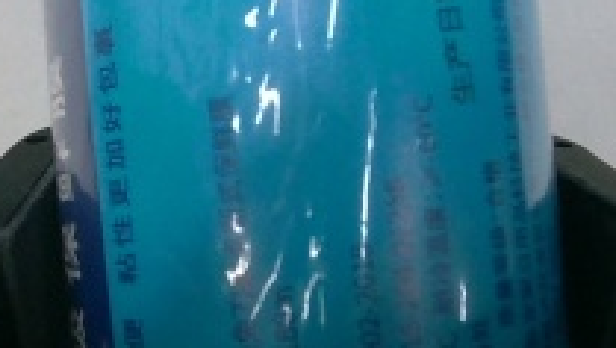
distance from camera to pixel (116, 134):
55 mm
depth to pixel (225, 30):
54 mm
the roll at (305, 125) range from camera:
54 mm
